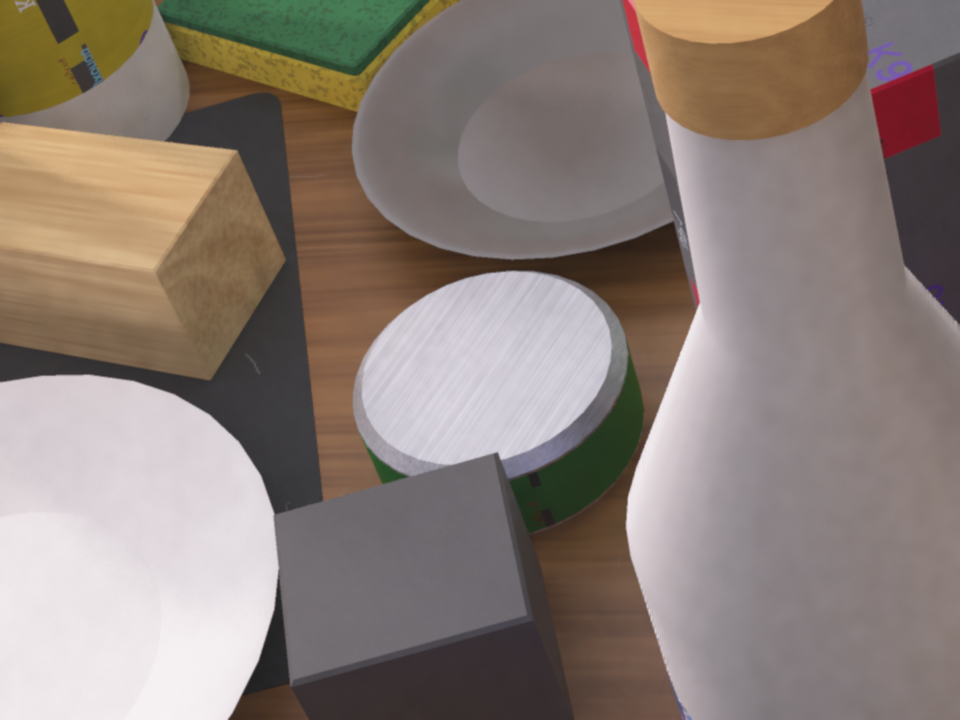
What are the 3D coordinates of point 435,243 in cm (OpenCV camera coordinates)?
(-1.5, -3.8, 67.0)

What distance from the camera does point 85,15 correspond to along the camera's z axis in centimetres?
72.6

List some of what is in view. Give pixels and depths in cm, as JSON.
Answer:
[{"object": "plate", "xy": [513, 132], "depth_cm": 72.4}]

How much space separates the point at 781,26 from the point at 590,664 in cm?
33.3

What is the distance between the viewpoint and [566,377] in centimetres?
59.6

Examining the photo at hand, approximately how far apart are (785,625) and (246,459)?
1.049 feet

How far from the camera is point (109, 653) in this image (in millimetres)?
608

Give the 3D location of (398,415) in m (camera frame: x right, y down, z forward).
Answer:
(-0.024, 0.016, 0.602)

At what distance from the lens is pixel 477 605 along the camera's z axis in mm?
521

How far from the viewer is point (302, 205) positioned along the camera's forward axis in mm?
732

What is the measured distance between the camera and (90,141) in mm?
697

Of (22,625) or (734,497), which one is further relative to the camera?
(22,625)

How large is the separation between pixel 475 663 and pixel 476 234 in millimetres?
195

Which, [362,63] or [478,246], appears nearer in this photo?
[478,246]

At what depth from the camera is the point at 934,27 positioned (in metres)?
0.420

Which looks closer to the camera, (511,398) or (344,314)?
(511,398)

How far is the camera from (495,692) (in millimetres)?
534

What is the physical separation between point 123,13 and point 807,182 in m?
0.503
